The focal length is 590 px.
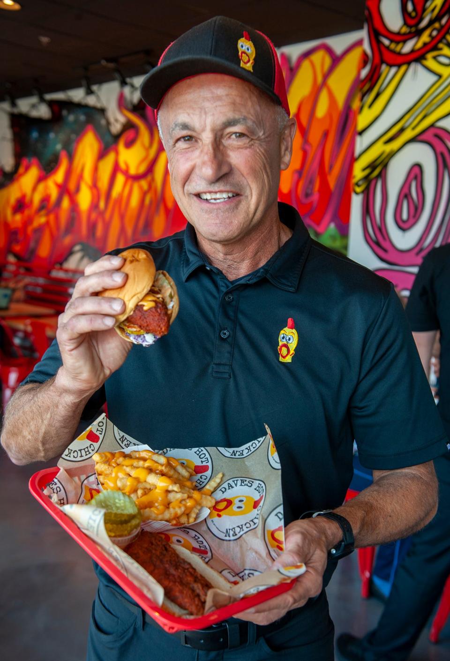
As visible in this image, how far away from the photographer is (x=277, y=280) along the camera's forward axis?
61.6 inches

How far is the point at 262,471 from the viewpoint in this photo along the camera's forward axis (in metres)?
1.30

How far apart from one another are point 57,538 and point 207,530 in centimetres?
329

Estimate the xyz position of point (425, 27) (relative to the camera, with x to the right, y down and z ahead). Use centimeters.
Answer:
(151, -228, 441)

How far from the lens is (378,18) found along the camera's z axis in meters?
4.72

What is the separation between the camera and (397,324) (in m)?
1.51

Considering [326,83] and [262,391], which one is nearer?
[262,391]

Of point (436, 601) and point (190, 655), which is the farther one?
point (436, 601)

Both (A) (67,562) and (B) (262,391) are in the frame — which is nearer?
(B) (262,391)

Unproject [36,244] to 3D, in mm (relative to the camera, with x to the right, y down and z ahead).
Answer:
(-3333, -1520, 10367)

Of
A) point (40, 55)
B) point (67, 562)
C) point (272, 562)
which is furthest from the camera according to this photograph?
point (40, 55)

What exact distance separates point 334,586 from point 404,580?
0.88 meters

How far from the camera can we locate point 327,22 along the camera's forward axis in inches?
208

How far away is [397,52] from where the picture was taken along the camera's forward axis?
462 centimetres

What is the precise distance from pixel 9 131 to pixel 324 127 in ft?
23.6

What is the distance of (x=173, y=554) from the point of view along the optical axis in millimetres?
1234

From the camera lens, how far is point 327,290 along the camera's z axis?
5.14 feet

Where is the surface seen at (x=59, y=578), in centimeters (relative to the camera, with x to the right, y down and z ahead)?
(-105, 158, 373)

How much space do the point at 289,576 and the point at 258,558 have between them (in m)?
0.22

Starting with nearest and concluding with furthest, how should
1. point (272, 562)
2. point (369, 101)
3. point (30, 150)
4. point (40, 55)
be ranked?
point (272, 562), point (369, 101), point (40, 55), point (30, 150)

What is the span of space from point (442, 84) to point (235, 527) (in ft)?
13.4

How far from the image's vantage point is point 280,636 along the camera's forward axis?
54.5 inches

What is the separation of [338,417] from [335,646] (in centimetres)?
217
